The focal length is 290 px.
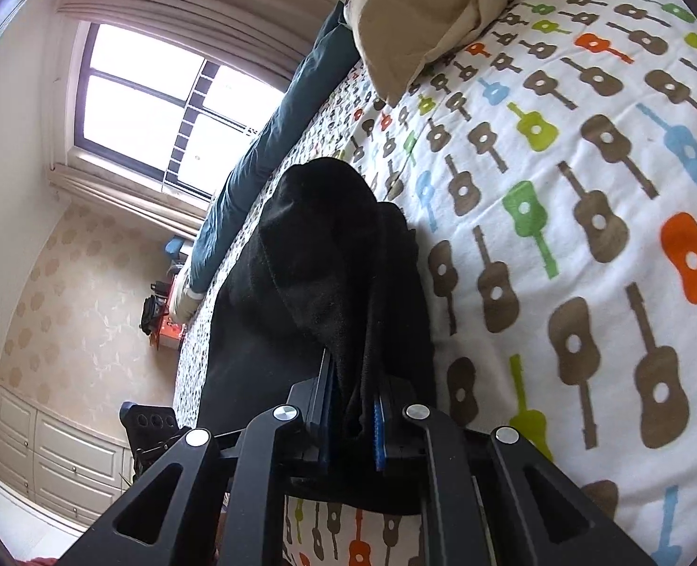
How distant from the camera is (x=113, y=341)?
179.9cm

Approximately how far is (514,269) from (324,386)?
0.080m

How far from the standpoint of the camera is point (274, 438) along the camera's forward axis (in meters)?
0.066

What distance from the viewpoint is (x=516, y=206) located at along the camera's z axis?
3.96 inches

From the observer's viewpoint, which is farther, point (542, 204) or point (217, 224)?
point (217, 224)

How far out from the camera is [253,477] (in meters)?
0.051

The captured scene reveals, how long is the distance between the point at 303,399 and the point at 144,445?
13.19 inches

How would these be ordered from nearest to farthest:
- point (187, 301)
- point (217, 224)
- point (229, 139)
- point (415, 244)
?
point (415, 244), point (217, 224), point (187, 301), point (229, 139)

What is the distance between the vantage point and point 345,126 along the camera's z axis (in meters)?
0.380

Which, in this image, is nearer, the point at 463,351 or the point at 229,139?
the point at 463,351

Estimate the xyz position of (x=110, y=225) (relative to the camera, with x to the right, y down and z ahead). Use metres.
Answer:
(-2.295, -0.561, 2.046)

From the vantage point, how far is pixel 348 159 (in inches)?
12.15

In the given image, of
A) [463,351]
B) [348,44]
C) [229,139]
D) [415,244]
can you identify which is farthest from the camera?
[229,139]

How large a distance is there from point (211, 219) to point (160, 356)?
1663mm

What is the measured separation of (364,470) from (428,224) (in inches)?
4.73

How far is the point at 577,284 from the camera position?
71 millimetres

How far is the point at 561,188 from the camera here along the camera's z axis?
8.3 cm

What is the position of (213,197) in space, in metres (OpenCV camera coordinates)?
(-1.111, -0.705, 2.132)

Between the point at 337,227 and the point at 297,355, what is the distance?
0.222ft

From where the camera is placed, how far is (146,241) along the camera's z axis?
225.3 cm

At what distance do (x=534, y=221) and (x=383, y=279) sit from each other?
0.211 feet

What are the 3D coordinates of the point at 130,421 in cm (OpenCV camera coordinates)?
(-27.9, 17.5, 25.8)

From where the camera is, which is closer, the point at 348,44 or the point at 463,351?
the point at 463,351
